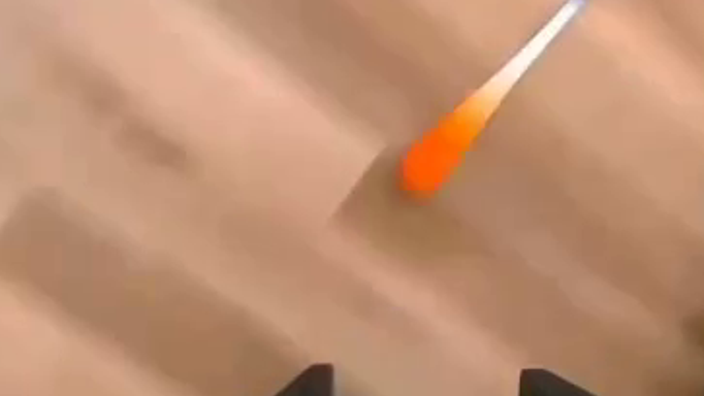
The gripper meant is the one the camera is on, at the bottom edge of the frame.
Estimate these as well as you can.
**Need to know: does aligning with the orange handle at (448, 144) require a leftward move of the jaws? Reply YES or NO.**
NO

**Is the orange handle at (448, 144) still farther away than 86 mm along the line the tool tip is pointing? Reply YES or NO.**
YES

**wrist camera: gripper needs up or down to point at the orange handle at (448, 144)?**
In the camera picture, the jaws need to travel toward the orange handle at (448, 144) by going up.

